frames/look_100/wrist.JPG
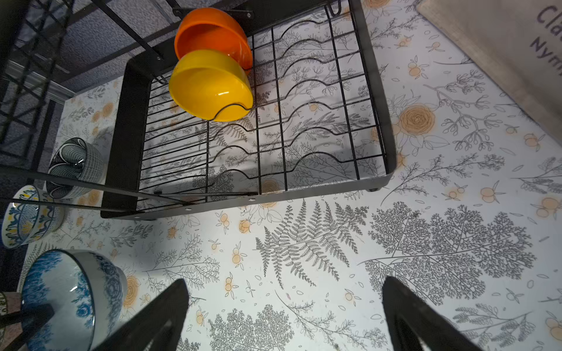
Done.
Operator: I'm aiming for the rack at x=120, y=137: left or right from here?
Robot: Left
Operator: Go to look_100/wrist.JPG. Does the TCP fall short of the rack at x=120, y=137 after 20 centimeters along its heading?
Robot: Yes
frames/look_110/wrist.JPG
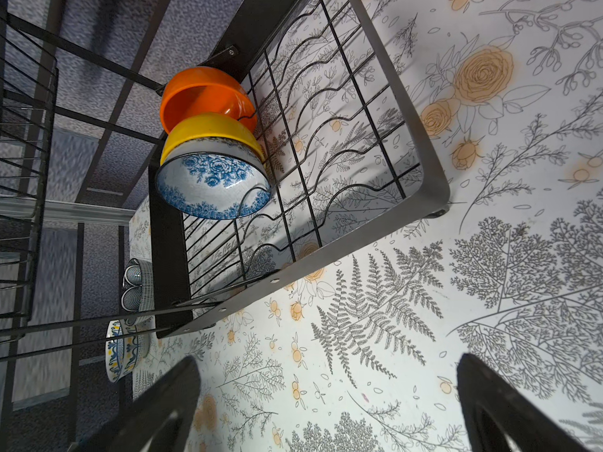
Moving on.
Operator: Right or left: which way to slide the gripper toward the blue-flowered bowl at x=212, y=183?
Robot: Left
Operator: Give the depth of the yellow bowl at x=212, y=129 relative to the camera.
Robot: 27 centimeters
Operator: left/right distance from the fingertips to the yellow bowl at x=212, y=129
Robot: 12 centimeters left
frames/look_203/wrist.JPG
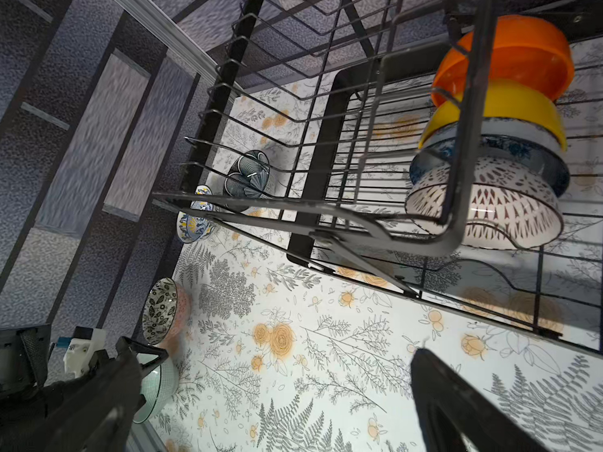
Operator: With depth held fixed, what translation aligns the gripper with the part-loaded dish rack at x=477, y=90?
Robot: 8 centimeters right, 8 centimeters up
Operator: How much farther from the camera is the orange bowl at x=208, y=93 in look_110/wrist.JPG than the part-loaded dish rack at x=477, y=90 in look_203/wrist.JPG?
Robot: 24 centimeters
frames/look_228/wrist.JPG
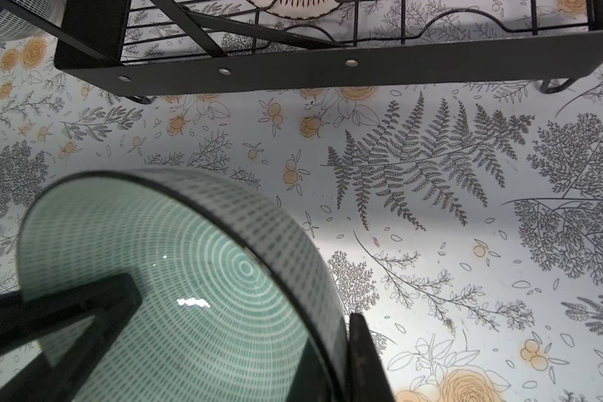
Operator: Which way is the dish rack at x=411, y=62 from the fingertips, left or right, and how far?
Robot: 5 centimeters right
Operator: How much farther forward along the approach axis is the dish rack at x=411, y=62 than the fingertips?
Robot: 13 centimeters
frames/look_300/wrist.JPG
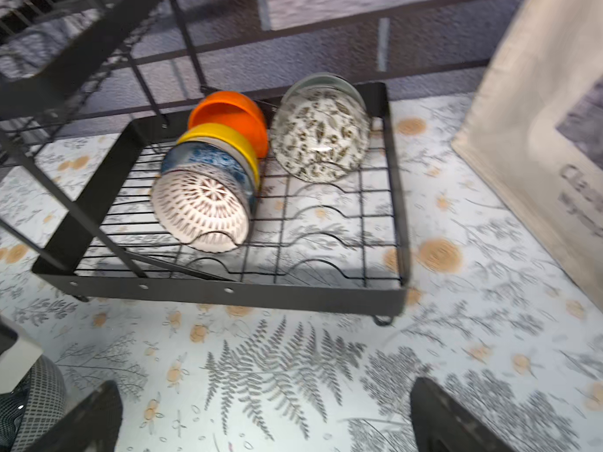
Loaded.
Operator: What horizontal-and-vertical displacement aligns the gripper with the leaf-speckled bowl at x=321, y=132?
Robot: 7 centimeters right, 3 centimeters up
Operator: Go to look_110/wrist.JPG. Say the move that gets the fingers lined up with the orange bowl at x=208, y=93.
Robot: 16 centimeters left, 8 centimeters up
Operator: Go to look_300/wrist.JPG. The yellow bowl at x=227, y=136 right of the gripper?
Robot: No
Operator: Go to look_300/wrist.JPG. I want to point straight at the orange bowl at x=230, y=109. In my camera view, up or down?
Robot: Up
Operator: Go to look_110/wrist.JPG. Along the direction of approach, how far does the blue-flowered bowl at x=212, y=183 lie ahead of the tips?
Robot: 26 centimeters
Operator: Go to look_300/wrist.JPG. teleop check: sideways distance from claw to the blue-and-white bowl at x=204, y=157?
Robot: 6 centimeters left
